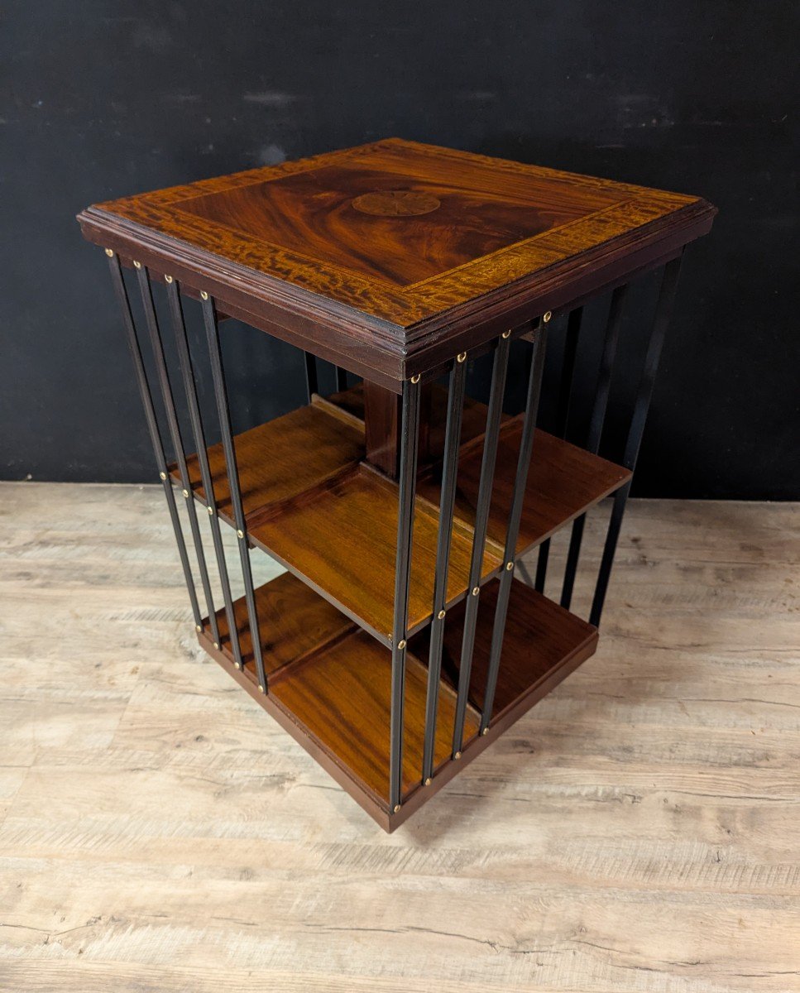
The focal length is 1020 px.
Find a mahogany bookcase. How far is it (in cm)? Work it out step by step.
Pixel: (391, 441)
Edges: (391, 143), (391, 828)
Apparent span = 828 − 143 = 685 px
Physical span ≈ 87.7 cm
Distance = focal length × physical span / apparent span = 1020 × 87.7 / 685 = 130.6 cm
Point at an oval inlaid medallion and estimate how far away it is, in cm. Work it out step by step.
Pixel: (396, 203)
Edges: (352, 203), (441, 203)
Apparent span = 441 − 352 = 89 px
Physical span ≈ 10.9 cm
Distance = focal length × physical span / apparent span = 1020 × 10.9 / 89 = 124.9 cm
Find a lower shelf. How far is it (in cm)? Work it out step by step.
Pixel: (359, 683)
Edges: (240, 683), (595, 647)
Apparent span = √((595 − 240)² + (683 − 647)²) = 357 px
Physical span ≈ 53.5 cm
Distance = focal length × physical span / apparent span = 1020 × 53.5 / 357 = 152.9 cm
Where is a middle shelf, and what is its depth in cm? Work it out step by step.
Pixel: (361, 510)
Edges: (174, 477), (624, 482)
Apparent span = √((624 − 174)² + (482 − 477)²) = 450 px
Physical span ≈ 60.3 cm
Distance = focal length × physical span / apparent span = 1020 × 60.3 / 450 = 136.7 cm
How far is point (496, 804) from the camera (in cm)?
148.7
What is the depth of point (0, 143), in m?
1.727
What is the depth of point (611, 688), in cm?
165.5
